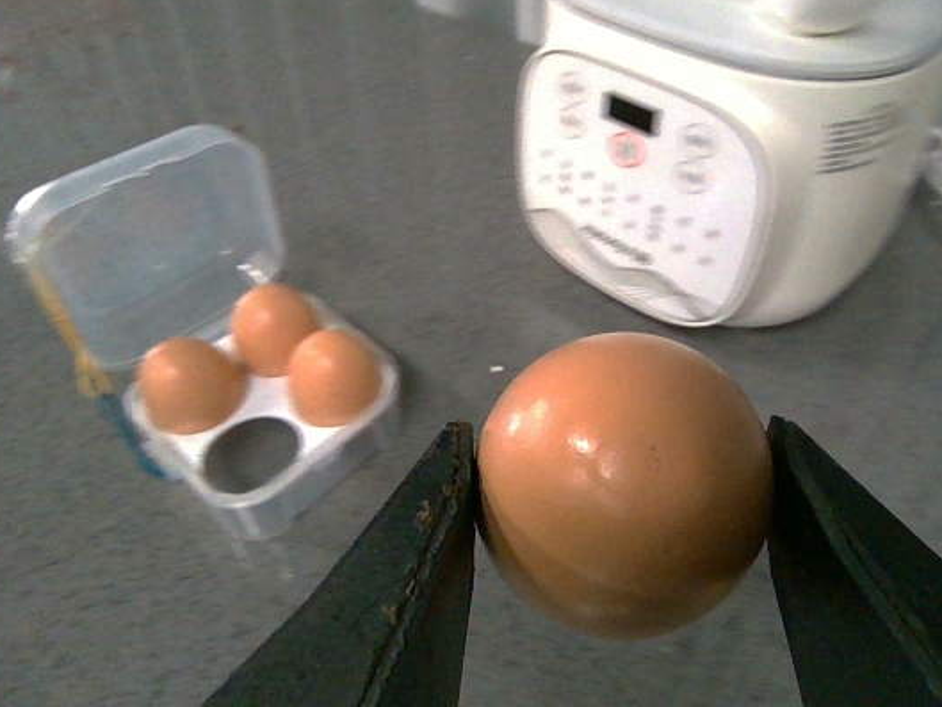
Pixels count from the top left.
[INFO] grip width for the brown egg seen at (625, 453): 4 cm
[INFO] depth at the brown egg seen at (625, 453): 8 cm
